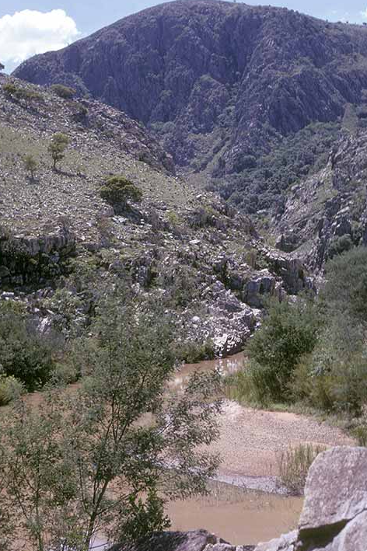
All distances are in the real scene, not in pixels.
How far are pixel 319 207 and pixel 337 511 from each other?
2159 inches

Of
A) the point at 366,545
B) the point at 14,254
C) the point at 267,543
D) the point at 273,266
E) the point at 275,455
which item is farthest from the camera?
the point at 273,266

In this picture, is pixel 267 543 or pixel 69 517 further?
pixel 69 517

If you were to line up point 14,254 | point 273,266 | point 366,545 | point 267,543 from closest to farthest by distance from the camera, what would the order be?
point 366,545 → point 267,543 → point 14,254 → point 273,266

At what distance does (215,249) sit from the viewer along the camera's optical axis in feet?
90.8

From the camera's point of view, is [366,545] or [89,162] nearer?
[366,545]

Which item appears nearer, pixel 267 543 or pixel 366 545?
pixel 366 545

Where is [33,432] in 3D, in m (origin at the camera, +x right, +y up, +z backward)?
(-1.53, -1.60, -6.06)

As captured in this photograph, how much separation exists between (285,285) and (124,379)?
22.2 metres

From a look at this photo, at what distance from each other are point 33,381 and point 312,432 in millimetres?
7537

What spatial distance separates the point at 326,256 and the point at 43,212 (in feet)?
89.7

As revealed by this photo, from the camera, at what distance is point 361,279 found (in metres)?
18.0

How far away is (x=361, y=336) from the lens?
1437 centimetres

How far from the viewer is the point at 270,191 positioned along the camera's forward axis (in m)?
74.6

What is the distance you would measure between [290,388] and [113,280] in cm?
747

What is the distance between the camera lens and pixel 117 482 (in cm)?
666

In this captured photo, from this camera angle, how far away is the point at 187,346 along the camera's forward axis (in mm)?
6987

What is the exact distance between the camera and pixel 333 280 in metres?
18.8

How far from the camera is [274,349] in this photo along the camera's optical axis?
14602 millimetres

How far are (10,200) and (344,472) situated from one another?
70.8 ft

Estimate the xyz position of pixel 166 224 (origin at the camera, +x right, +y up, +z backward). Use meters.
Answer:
(-0.80, 2.35, -27.56)

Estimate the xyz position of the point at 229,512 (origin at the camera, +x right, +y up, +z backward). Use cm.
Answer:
(66, -340, -853)

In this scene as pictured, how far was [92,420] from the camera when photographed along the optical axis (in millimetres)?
6330
